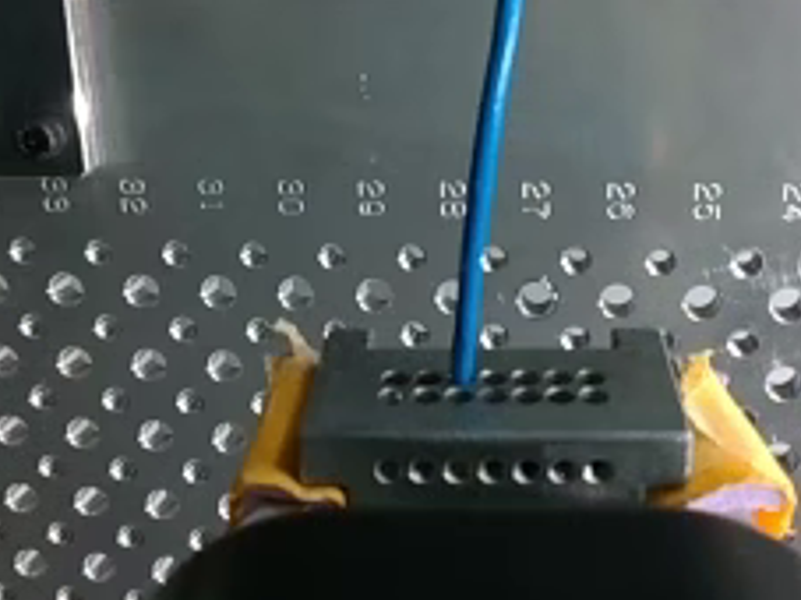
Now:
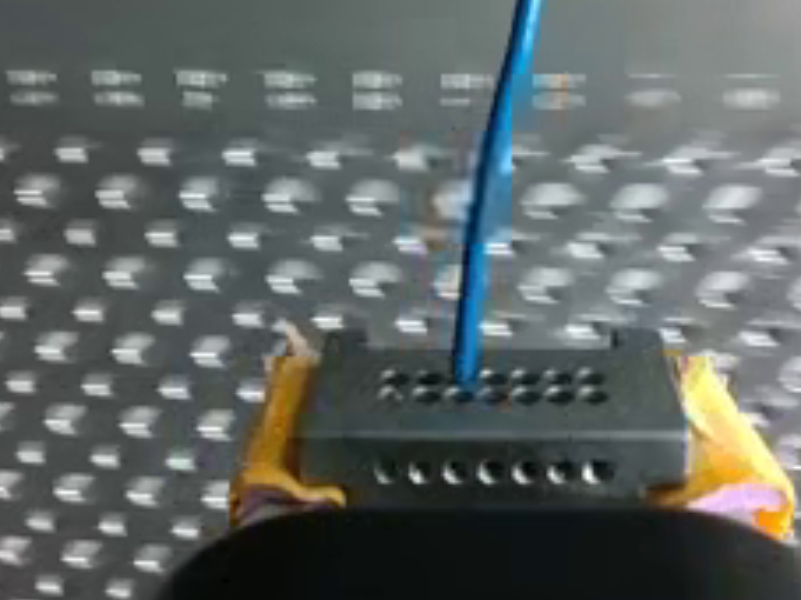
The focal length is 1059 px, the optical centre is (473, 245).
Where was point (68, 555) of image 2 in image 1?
out of view
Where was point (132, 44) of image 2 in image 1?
[733, 159]
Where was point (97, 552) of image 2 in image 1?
out of view
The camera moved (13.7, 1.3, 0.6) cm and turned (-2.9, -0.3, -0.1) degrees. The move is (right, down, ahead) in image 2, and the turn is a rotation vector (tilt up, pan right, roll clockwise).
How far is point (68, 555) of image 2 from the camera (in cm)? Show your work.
Same point in image 1: out of view, so can't triangulate
Depth ≈ 28.2 cm
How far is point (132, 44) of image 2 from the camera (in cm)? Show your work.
Same point in image 1: (733, 159)
Lens distortion: small
Corrected for the turn = (733, 159) rotated by (2.9, 0.3, 0.1) degrees = (741, 105)
Disparity in x = 741 − 132 = 609 px
Pixels from centre = 741 − 473 = 268 px
Depth = (focal length × move right − pixels from centre × move ahead) / disparity = (1059 × 13.7 − 268 × 0.6) / 609 = (14508.3 − 160.8) / 609 = 14347.5 / 609 = 23.6 cm
